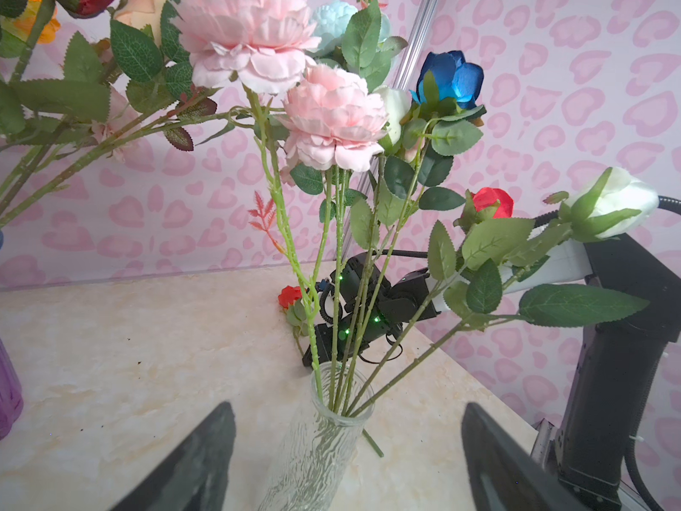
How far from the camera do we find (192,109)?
26.6 centimetres

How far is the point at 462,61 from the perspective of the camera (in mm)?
250

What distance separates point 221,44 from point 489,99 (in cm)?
78.3

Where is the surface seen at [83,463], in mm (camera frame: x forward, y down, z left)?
(324, 217, 287)

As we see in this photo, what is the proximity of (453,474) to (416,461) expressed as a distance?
0.07m

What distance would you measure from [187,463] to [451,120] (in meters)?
0.27

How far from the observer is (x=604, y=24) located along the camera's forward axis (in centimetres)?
57.7

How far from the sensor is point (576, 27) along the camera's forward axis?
1.988 feet

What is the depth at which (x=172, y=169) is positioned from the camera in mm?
587

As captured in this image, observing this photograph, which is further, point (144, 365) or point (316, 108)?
point (144, 365)

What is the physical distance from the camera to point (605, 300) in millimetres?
188

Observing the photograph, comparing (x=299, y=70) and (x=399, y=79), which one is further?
(x=399, y=79)

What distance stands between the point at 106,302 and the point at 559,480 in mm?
736

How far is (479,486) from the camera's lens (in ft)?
0.27

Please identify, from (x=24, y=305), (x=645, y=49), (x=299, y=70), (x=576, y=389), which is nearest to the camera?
(x=299, y=70)

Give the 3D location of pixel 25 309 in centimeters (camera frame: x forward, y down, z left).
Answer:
(45.9, 7.9, 49.7)

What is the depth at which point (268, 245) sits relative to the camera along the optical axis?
83.8 centimetres

